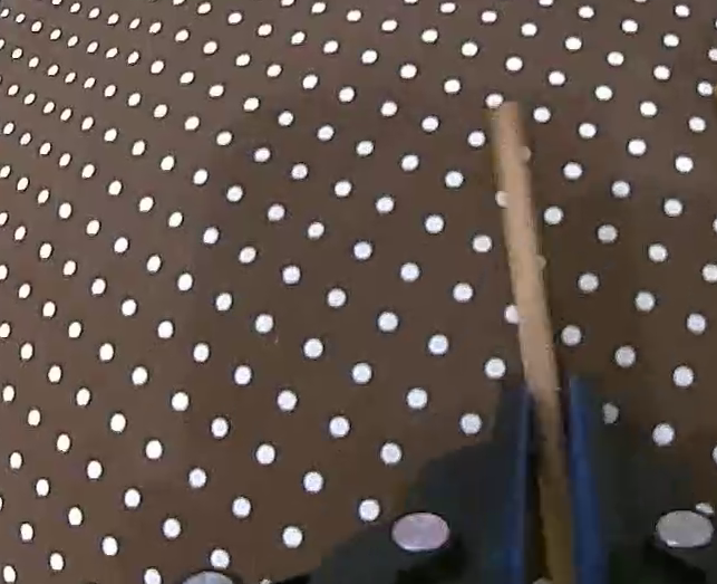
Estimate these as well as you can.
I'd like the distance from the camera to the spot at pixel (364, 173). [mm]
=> 152
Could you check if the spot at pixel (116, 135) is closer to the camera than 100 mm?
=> No
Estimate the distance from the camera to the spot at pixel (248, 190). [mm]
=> 157
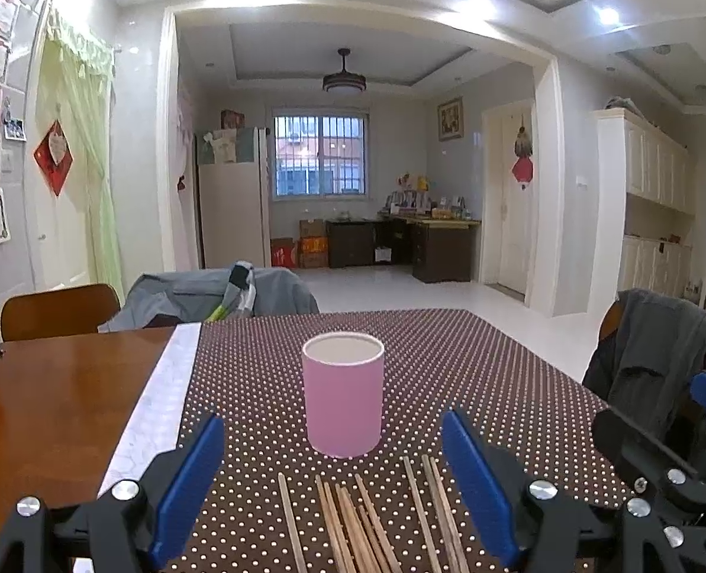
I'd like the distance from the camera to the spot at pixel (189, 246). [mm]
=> 2894
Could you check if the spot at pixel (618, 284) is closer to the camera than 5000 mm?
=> Yes
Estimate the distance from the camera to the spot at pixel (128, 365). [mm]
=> 509
